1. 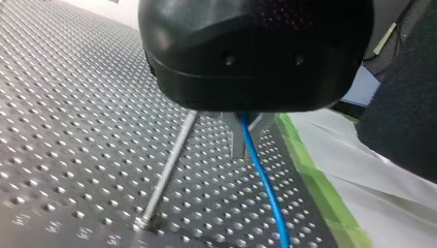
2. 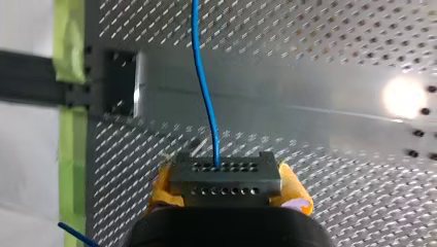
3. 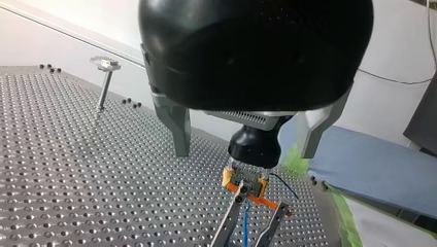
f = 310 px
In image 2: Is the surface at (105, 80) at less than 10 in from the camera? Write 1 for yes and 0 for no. 0
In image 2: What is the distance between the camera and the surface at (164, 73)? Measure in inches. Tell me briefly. 18.7 in or so.
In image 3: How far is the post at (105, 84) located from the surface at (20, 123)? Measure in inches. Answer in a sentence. That's roughly 8.5 in.
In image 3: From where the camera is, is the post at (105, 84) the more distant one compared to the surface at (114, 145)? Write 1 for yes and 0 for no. 1
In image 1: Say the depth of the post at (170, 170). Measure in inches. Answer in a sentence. It's roughly 8.7 in from the lens.
